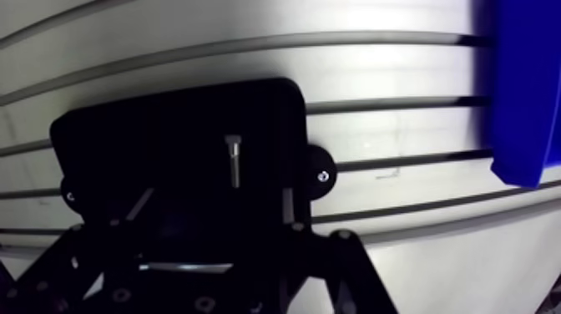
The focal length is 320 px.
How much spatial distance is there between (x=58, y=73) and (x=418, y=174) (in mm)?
308

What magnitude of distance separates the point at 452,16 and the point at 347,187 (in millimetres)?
160

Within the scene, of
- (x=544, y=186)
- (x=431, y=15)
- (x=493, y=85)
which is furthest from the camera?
(x=544, y=186)

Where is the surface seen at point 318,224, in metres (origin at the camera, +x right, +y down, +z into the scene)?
(0.036, 0.051, 0.276)

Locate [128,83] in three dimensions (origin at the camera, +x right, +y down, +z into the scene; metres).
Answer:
(-0.109, -0.060, 0.211)

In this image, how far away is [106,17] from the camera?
18.6 centimetres

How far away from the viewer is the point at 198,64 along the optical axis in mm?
208

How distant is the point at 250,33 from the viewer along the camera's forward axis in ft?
0.649

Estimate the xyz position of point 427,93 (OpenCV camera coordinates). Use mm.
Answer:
(113, -54, 219)

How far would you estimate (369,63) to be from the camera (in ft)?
0.687

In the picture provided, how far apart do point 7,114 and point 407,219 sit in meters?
0.387

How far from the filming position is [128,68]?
0.209m

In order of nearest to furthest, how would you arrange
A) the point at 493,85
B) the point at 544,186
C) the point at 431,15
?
the point at 431,15 → the point at 493,85 → the point at 544,186

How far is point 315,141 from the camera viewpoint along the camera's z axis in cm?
23.8

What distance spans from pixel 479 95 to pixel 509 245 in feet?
0.641

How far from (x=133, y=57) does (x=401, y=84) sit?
195mm

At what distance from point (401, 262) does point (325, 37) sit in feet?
0.723

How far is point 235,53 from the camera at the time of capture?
0.205m

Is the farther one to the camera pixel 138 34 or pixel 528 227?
pixel 528 227

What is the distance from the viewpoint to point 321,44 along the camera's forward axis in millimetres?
205

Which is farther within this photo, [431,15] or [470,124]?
[470,124]

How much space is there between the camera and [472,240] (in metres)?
0.280

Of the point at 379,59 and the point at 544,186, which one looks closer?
the point at 379,59
